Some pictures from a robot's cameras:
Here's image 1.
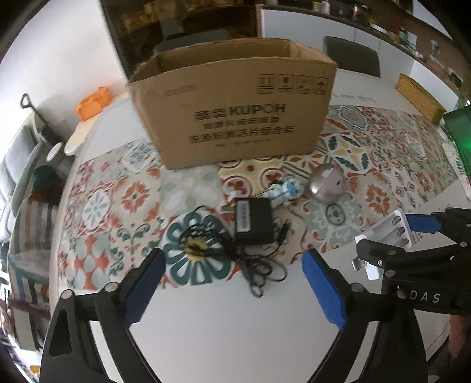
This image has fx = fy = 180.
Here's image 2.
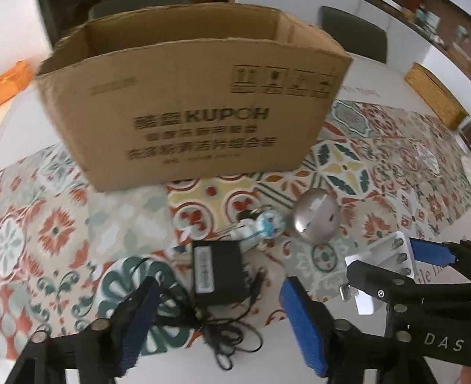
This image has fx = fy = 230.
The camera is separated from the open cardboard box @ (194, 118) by 16.5 cm.
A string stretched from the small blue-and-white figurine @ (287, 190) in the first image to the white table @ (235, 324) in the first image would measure 16.4 cm.
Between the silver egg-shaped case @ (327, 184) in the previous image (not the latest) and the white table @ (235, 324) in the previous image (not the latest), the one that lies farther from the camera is the silver egg-shaped case.
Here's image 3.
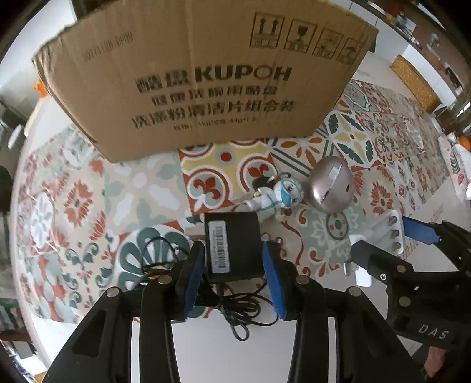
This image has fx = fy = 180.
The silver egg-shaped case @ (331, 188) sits 14.5 cm from the camera.
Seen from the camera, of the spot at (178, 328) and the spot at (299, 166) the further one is the spot at (299, 166).
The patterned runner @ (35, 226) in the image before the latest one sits 18.9 cm from the camera.
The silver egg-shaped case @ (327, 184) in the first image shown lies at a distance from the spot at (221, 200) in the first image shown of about 13.7 cm.
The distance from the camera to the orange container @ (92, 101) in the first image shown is 89.6 cm.
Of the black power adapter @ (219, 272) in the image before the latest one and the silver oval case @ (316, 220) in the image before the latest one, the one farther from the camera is the silver oval case.
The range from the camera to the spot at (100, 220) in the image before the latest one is 20.5 cm.
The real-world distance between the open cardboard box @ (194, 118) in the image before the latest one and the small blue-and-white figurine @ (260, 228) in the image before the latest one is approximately 10.7 cm.
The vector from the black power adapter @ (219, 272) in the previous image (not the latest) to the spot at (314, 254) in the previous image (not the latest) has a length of 10.4 cm.
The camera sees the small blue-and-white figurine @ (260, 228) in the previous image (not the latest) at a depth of 19.8 cm.
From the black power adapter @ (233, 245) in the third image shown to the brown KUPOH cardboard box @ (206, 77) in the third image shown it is 11.6 cm.
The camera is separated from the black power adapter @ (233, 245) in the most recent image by 12.5 cm.
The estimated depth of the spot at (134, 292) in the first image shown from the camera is 6.8 cm.
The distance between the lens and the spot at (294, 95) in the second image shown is 16.2 cm.
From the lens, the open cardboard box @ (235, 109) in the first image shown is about 18.3 cm away.
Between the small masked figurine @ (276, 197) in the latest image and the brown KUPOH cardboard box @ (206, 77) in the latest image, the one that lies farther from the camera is the small masked figurine.
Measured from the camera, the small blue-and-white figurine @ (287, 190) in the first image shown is 20.9 cm away.
